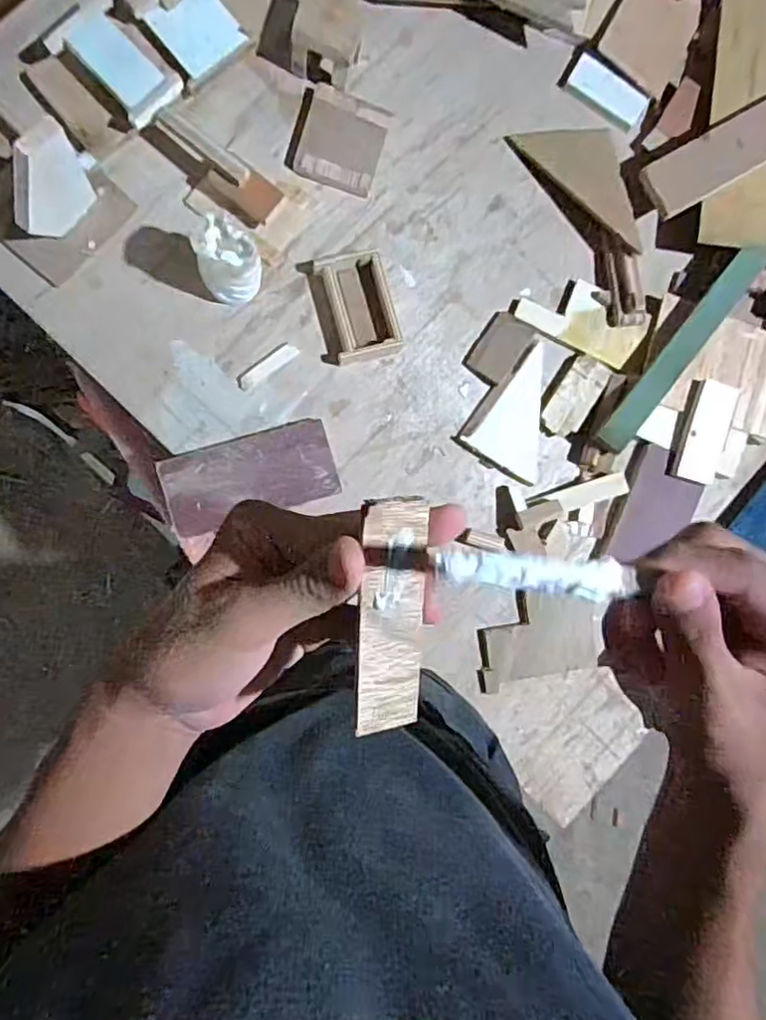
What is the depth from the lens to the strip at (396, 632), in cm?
23.0
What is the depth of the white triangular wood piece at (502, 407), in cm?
76.1
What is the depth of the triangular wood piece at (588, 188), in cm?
76.3
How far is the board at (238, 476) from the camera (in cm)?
71.6
